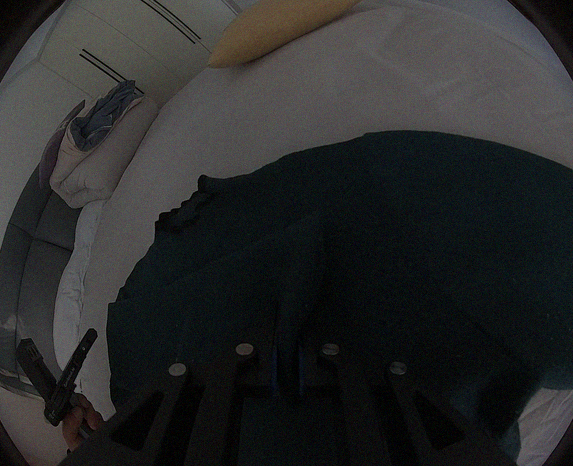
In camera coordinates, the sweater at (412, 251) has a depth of 10.2 centimetres.
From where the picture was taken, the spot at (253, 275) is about 14.9 centimetres away.
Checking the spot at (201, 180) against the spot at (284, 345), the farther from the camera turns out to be the spot at (201, 180).
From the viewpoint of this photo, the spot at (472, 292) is 7.6 centimetres away.
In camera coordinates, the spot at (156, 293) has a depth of 21.4 centimetres.
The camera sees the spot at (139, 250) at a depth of 32.8 centimetres.
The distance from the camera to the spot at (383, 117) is 16.3 centimetres.
